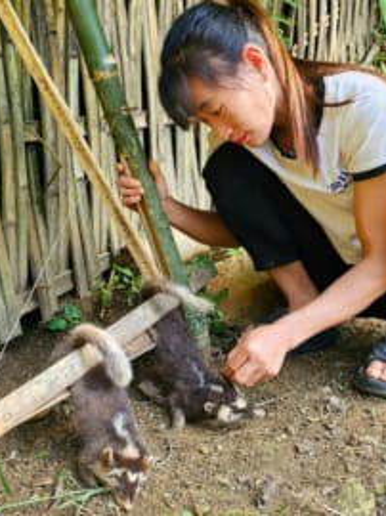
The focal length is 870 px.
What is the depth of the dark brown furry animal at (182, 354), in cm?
190.2
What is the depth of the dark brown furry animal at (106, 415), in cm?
168.6
